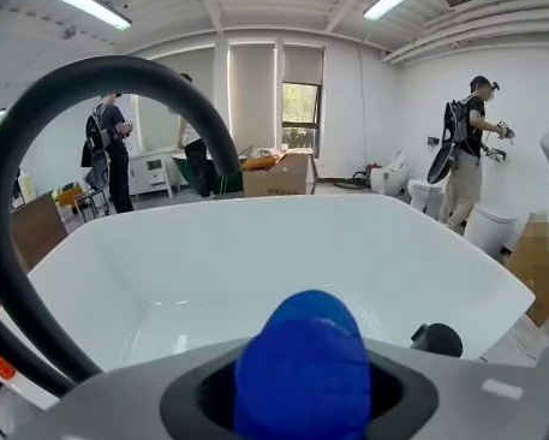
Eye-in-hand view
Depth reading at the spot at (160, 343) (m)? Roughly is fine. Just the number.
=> 0.6
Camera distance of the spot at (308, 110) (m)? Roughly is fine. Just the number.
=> 3.5
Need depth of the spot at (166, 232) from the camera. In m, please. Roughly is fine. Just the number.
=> 0.7
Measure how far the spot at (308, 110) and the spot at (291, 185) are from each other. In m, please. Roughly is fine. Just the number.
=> 2.3
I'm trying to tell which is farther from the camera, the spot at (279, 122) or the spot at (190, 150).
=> spot at (279, 122)
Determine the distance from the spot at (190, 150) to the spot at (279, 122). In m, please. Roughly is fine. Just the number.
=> 2.0
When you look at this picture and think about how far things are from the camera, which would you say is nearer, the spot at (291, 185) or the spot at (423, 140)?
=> spot at (291, 185)
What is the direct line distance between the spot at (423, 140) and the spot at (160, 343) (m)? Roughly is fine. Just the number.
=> 4.1
